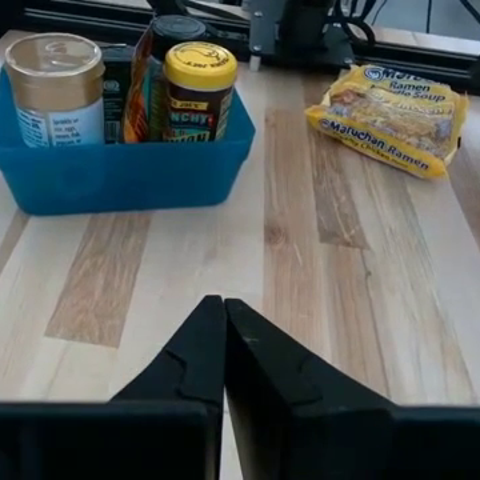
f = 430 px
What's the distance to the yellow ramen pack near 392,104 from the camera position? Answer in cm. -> 40.4
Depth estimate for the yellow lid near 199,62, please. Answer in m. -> 0.281
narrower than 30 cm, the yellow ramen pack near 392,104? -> yep
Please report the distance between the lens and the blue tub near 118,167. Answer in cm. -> 30.1
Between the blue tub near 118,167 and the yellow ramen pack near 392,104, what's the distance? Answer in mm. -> 274
